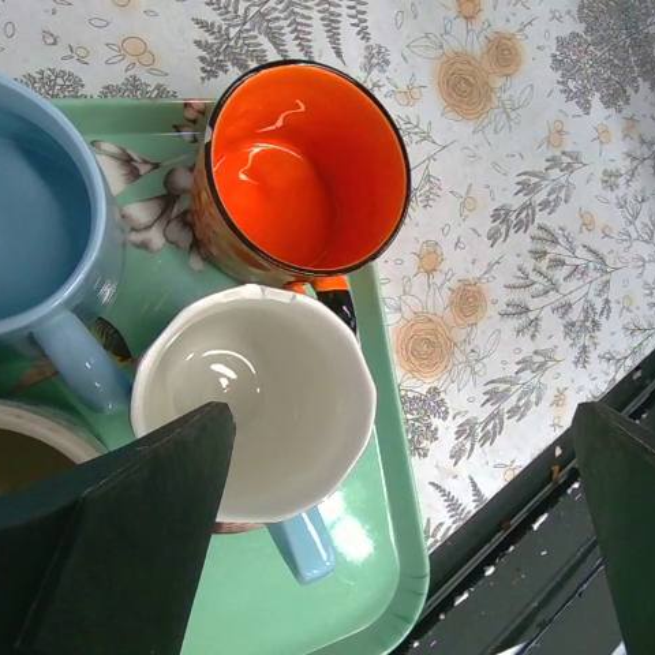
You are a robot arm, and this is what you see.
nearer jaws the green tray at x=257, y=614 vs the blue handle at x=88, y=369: the blue handle
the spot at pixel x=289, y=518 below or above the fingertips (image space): below
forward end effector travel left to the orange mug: 18.5 cm
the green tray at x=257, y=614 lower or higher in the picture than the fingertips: lower
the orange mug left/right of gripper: left
